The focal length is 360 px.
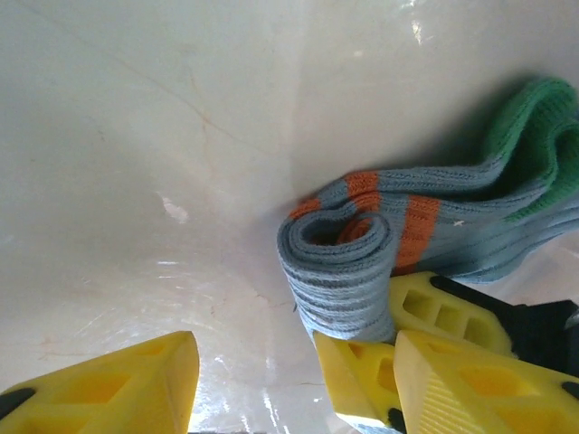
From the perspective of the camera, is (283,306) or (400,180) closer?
(400,180)

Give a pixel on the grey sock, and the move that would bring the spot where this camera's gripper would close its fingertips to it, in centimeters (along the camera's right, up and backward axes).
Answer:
(349, 257), offset (1.4, 2.4, -0.1)

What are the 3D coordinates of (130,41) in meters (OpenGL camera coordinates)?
(-0.029, 0.032, -0.064)

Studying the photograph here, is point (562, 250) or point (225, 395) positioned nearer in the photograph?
point (225, 395)

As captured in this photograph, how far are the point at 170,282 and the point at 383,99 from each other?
0.084 meters

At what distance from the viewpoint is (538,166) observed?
0.121 m

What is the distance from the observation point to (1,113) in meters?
0.063

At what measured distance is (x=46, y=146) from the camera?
7.0 cm

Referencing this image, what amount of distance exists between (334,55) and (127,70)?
0.044m

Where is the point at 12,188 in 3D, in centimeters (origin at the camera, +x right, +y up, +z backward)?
(-5.8, 0.6, -7.3)

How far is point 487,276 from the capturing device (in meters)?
0.162

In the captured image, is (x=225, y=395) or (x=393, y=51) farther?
(x=225, y=395)

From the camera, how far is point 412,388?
0.264 feet

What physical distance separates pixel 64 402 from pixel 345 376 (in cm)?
8.7

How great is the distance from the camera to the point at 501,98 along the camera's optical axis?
11.4cm

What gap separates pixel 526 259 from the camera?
0.767 feet

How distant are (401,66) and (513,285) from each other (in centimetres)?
23.8

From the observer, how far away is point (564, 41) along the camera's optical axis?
0.107 meters
